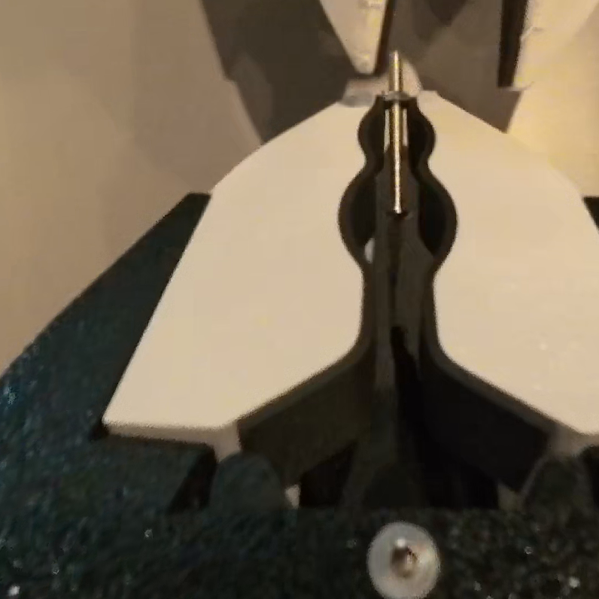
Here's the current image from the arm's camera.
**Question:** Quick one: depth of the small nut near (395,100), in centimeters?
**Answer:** About 12.1 centimeters from the camera.

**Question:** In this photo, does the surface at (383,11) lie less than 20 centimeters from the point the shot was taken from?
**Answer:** Yes

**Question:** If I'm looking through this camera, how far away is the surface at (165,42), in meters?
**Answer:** The depth is 0.161 meters.

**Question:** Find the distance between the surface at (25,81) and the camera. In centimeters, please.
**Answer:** 16.4 centimeters from the camera.

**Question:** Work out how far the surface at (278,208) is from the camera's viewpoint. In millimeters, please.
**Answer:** The depth is 94 millimeters.

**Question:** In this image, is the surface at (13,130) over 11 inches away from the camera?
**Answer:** No

